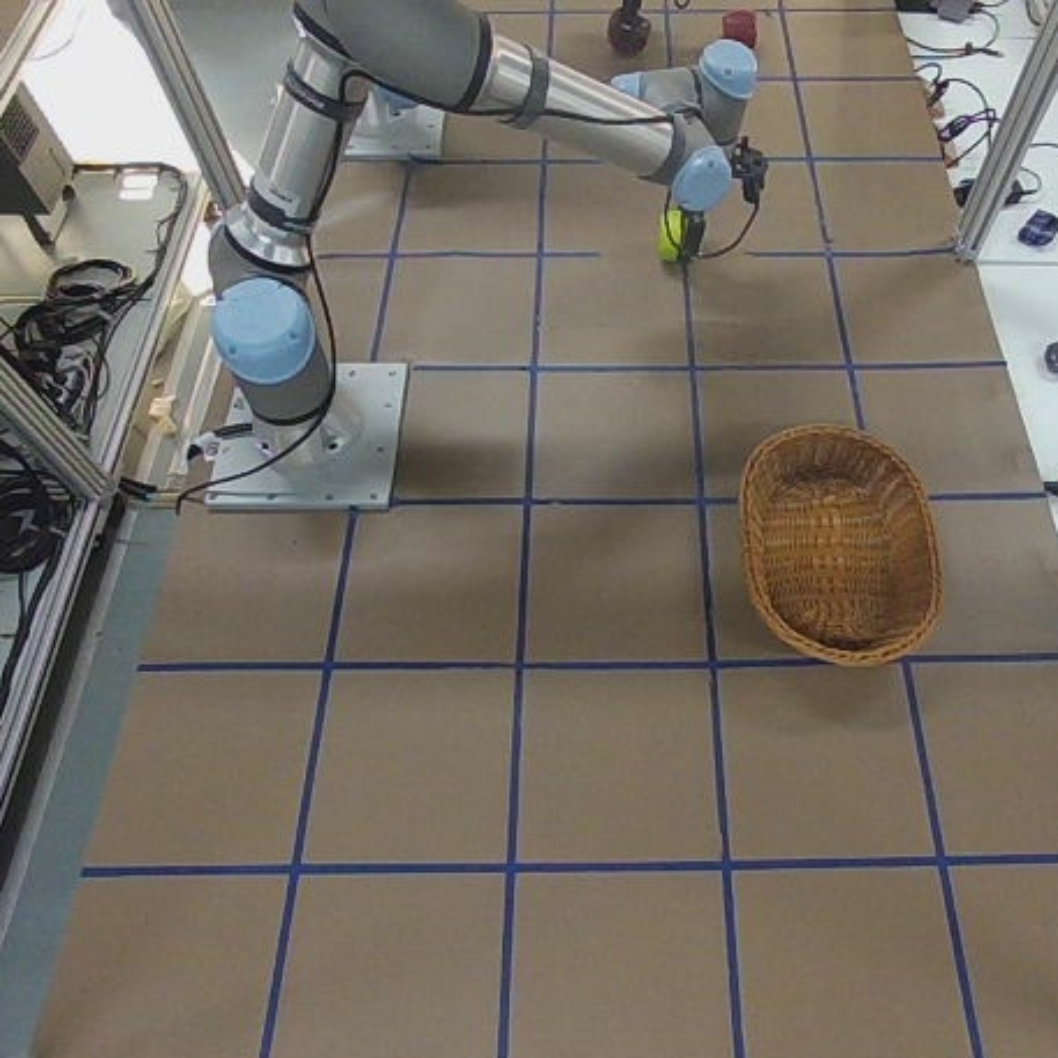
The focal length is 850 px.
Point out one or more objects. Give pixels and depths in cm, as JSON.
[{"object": "wicker basket", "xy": [841, 531], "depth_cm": 113.3}, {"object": "black cable coil", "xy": [15, 526], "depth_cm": 195.0}, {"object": "blue checkered pouch", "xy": [1040, 228], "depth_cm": 152.5}]
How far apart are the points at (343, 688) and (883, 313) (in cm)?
97.7
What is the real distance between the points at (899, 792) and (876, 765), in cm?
3.9
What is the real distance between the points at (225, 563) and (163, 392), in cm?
143.6
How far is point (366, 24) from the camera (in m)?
0.799
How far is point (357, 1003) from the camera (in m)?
0.881
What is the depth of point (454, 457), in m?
1.220
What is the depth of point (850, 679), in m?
1.051
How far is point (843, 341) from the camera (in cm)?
131.9
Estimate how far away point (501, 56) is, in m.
0.853
